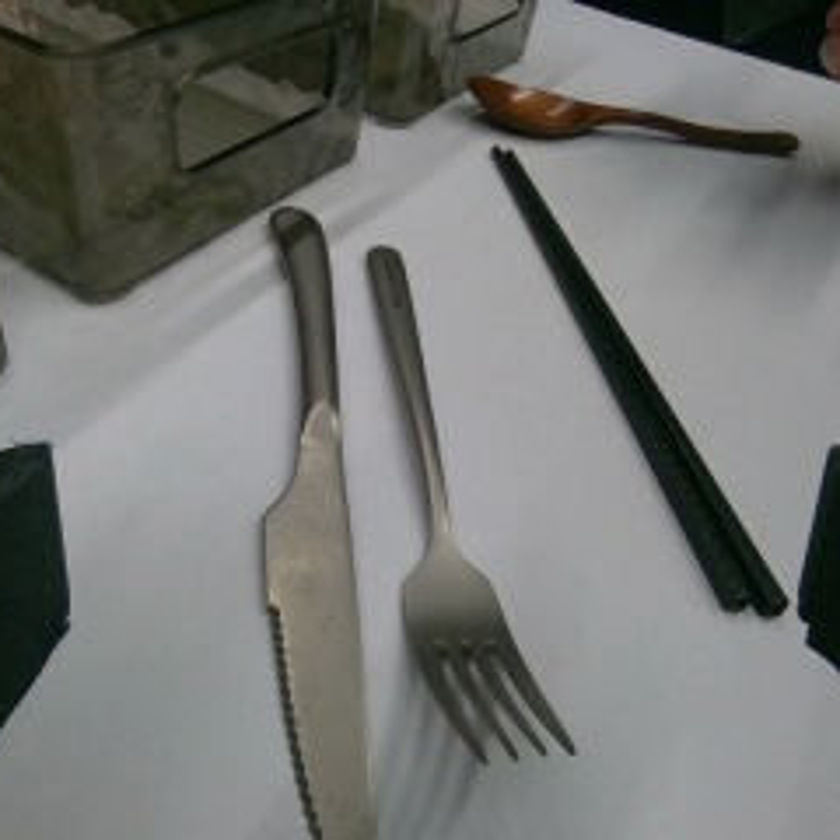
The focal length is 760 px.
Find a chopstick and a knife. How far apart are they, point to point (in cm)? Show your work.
Chopstick: at (736, 572), depth ≈ 19.4 cm
Knife: at (309, 554), depth ≈ 18.1 cm
Offset in the image plane ≈ 10.8 cm
Depth offset = 19.4 - 18.1 = 1.3 cm
Distance = sqrt(offset in the image plane^2 + depth offset^2) = sqrt(10.8^2 + 1.3^2) = 10.9 cm
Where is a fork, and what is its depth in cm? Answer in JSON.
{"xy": [460, 635], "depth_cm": 17.1}
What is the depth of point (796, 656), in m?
0.183
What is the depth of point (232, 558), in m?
0.179
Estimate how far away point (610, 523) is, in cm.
20.4
